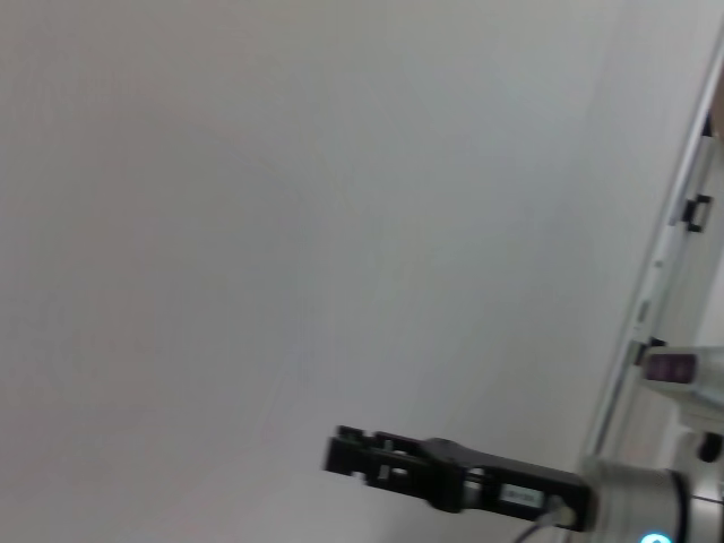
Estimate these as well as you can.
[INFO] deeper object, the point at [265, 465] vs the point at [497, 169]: the point at [497, 169]
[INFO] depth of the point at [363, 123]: 54.2 cm
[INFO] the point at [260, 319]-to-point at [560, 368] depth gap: 34.7 cm
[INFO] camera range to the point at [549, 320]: 80.8 cm
